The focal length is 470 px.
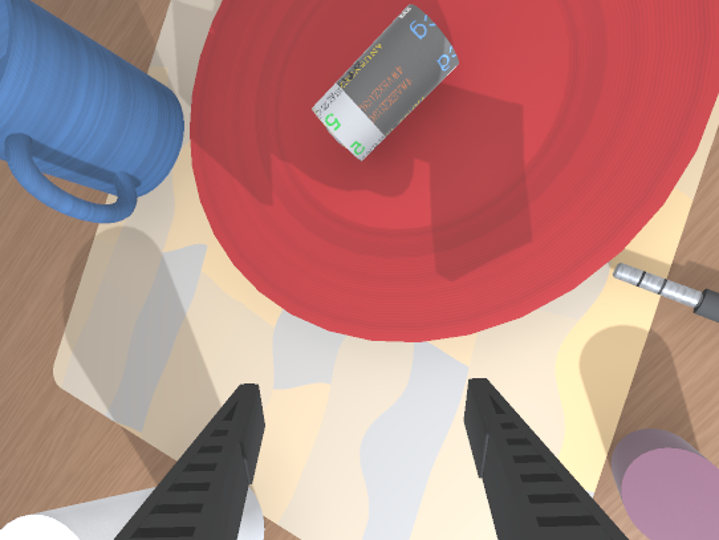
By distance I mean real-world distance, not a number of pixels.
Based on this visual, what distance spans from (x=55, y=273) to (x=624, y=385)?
344 millimetres

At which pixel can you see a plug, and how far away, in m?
[714, 305], 0.162 m

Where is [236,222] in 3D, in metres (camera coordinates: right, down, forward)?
(-0.064, -0.025, 0.246)

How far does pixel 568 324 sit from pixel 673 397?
0.147ft

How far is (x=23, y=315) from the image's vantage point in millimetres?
330

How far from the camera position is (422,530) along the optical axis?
0.202 m

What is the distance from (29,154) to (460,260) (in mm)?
201

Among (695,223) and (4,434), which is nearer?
(695,223)

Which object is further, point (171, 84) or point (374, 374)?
point (171, 84)

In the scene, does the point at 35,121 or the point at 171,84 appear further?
the point at 171,84

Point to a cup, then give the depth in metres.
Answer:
(90, 527), 0.160 metres

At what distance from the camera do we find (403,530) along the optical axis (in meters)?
0.205

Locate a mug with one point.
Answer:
(53,102)

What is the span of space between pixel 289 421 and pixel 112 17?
0.994ft

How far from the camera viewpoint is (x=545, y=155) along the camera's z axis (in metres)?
0.196

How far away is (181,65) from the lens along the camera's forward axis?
0.976 ft

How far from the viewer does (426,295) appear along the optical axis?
7.93 inches

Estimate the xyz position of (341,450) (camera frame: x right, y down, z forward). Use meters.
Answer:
(-0.008, 0.086, 0.221)

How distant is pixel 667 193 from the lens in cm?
16.7

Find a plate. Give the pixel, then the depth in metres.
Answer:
(478, 158), 0.209 metres

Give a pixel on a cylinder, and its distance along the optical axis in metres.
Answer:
(673,491), 0.142 metres

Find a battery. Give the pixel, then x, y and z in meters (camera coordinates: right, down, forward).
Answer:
(386, 82), at (0.012, -0.079, 0.199)

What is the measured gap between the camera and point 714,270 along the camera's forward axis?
6.82 inches
